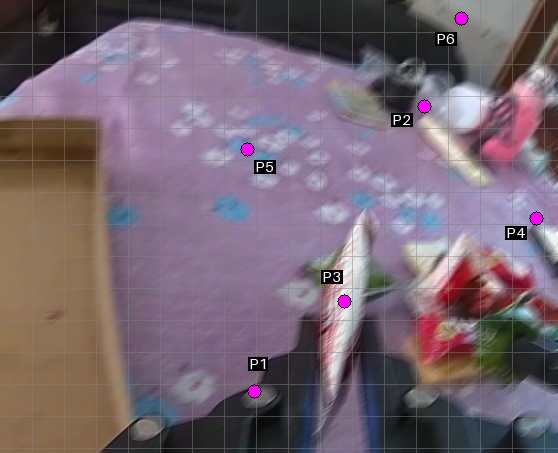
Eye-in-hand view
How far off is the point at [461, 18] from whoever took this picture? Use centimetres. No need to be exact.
~146 cm.
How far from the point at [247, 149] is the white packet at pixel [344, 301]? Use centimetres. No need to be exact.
~26 cm.
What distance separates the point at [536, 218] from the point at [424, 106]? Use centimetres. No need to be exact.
~28 cm.
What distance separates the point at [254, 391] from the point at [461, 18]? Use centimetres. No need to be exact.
~199 cm.
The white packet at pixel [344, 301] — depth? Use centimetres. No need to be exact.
~10 cm.
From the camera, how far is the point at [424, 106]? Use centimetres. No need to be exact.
~58 cm.
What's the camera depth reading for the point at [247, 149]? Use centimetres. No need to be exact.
~34 cm.
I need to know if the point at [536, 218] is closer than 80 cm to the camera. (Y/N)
Y.
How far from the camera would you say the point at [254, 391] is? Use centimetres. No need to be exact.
~8 cm.
